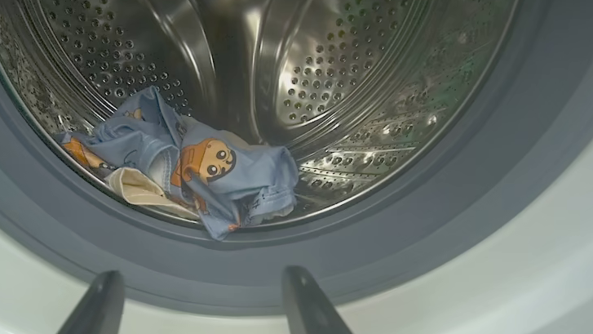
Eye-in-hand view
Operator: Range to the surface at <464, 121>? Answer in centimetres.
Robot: Around 26.0 centimetres
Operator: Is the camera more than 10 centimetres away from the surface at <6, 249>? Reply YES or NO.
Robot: YES
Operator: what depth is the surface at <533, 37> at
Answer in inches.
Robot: Around 8.7 inches
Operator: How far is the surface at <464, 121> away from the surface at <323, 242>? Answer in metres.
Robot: Around 0.110 metres
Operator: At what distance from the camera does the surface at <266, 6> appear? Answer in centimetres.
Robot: Around 47.1 centimetres
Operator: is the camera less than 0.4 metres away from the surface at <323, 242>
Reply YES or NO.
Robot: YES
